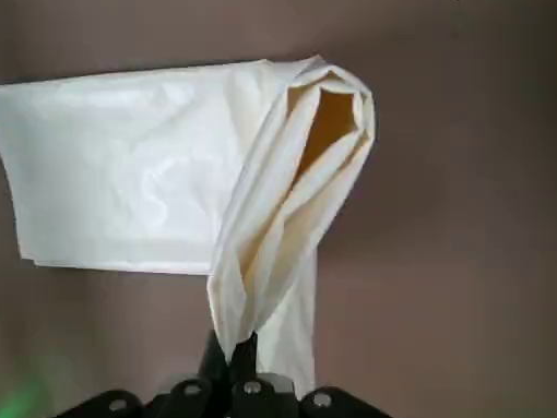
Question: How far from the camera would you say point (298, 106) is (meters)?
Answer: Maybe 0.158 m.

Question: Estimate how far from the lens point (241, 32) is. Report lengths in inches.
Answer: I'd estimate 16.6 in.

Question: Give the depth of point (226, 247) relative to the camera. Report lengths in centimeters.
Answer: I'd say 14.9 cm.

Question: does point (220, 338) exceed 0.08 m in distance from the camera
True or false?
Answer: true

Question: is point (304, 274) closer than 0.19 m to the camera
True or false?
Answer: false

